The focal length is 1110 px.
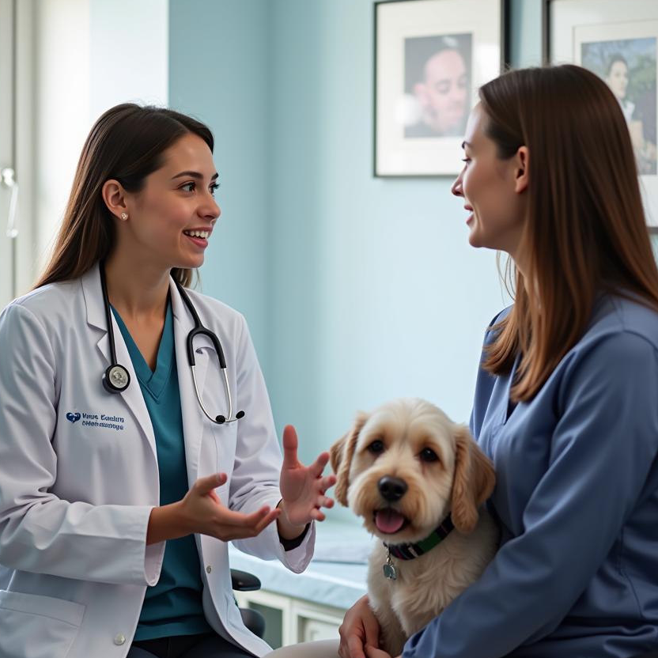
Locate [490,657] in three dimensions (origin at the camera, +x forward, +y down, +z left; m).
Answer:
(1.45, 0.43, -0.21)

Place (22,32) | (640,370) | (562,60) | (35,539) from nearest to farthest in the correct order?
(640,370) < (35,539) < (562,60) < (22,32)

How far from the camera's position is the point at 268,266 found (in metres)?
3.51

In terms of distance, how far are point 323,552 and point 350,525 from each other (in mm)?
377

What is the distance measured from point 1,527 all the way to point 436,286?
1635mm

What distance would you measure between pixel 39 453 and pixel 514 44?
1.73 m

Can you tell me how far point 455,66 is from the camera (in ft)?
9.86

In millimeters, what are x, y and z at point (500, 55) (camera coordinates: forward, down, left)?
(2877, -708, -444)

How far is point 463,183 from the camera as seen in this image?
1.66 metres

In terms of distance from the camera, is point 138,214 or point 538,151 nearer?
point 538,151

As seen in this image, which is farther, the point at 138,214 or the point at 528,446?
the point at 138,214

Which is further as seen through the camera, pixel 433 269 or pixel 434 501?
pixel 433 269

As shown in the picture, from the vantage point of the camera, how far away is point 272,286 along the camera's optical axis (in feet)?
11.5

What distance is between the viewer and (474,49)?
2.95 metres

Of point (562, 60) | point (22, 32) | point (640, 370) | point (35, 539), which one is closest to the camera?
point (640, 370)

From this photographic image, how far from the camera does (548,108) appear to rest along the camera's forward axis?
1.54 meters

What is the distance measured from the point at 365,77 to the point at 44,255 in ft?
4.61

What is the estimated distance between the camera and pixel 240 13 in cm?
336

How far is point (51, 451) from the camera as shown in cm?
178

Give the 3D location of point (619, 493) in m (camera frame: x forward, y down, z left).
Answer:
(1.39, 0.21, -0.36)

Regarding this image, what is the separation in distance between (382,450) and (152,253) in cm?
63

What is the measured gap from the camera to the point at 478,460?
152 cm

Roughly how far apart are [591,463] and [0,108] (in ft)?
8.64
